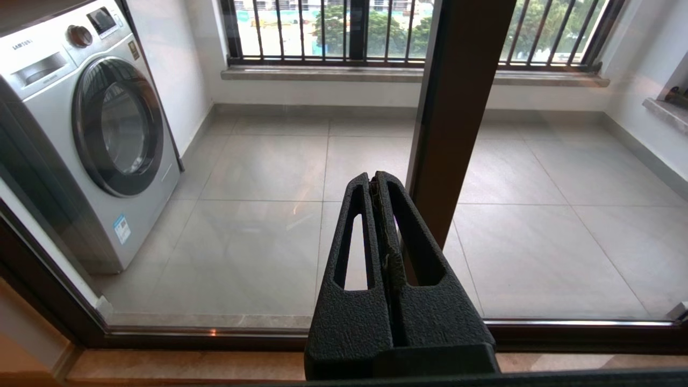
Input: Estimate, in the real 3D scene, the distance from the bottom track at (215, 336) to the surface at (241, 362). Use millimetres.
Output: About 129 mm.
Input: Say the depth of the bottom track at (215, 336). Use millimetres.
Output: About 1155 mm.
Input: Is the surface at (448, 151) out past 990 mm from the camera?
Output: No.
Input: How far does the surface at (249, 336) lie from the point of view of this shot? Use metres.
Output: About 1.154 m.
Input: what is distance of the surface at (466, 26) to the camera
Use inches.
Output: About 19.7 in.
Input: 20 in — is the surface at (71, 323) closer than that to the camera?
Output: No.
